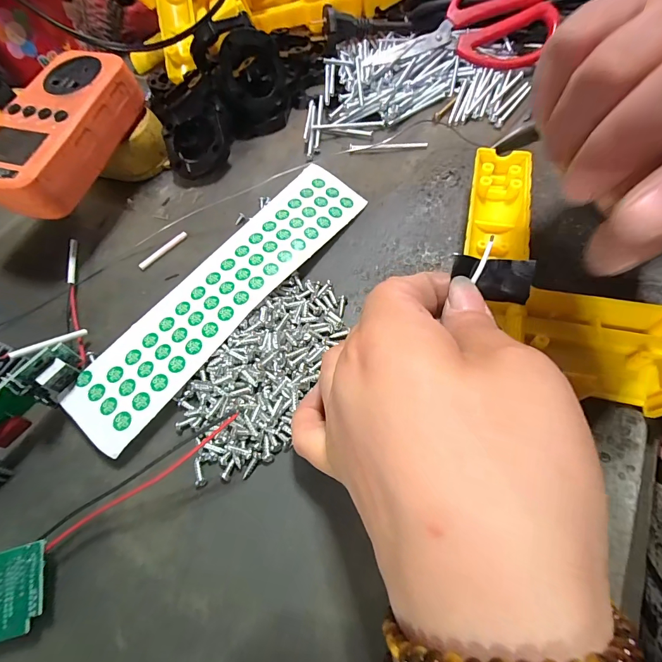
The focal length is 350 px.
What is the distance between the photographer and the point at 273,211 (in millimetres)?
243

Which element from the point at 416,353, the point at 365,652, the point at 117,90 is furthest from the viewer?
the point at 117,90

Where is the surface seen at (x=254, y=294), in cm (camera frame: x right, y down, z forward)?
(-4.5, -2.2, 21.0)

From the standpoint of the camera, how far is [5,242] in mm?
280

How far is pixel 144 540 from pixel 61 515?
48 millimetres

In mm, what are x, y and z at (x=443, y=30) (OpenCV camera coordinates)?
(99, -265, 310)

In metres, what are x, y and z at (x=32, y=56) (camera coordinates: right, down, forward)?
(-0.318, -0.293, 0.375)

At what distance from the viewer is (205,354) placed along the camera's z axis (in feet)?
0.646

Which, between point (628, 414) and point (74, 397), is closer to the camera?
point (628, 414)

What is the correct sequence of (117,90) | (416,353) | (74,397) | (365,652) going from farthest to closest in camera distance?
(117,90) > (74,397) > (365,652) > (416,353)

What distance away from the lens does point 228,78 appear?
292mm

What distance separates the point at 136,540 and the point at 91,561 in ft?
0.073

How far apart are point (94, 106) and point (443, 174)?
0.243m

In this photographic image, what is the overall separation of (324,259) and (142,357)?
0.127m

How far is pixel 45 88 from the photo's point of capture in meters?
0.243

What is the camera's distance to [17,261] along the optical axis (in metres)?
0.271

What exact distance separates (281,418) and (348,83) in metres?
0.295

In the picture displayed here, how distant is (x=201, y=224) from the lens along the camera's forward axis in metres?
0.264

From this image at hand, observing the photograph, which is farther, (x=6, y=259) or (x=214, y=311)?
(x=6, y=259)

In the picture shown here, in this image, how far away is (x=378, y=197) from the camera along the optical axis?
0.838 ft

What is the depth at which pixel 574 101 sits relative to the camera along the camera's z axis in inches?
4.60

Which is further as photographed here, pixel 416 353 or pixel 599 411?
pixel 599 411

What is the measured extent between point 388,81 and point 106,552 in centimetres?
38.9
